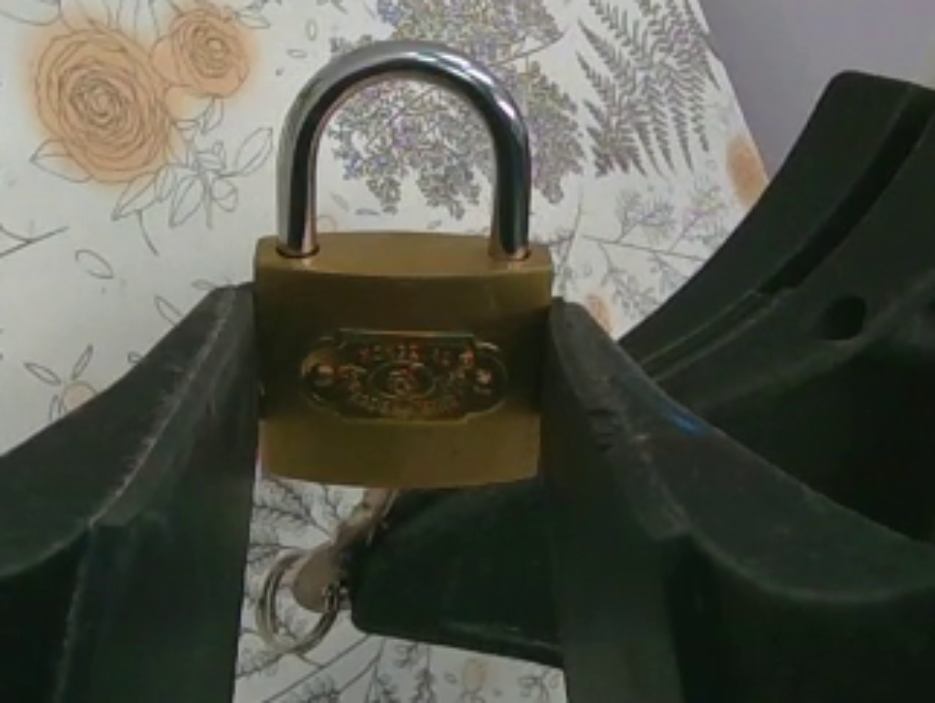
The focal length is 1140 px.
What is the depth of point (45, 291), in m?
0.264
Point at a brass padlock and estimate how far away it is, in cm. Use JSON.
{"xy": [399, 341], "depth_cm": 13.4}
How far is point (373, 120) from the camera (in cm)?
36.8
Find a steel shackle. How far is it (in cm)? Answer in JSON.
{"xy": [419, 62], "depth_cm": 13.1}
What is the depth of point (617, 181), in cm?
47.0
